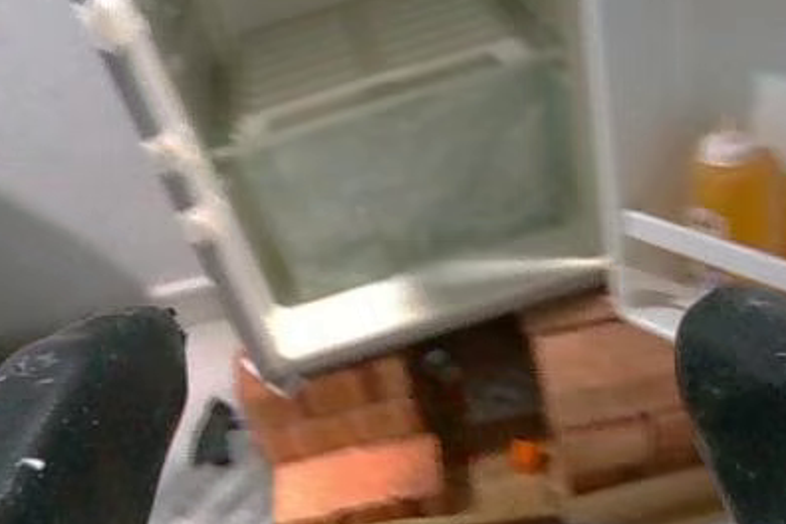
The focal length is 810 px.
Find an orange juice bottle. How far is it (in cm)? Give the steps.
Pixel: (733, 169)
Edges: (734, 130), (734, 241)
Apparent size = 241 − 130 = 111 px
Actual size ≈ 8.7 cm
Distance from the camera = focal length × actual size / apparent size = 810 × 8.7 / 111 = 63.5 cm
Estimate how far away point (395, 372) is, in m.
0.93
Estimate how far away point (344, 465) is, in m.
0.98
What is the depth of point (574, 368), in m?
0.85
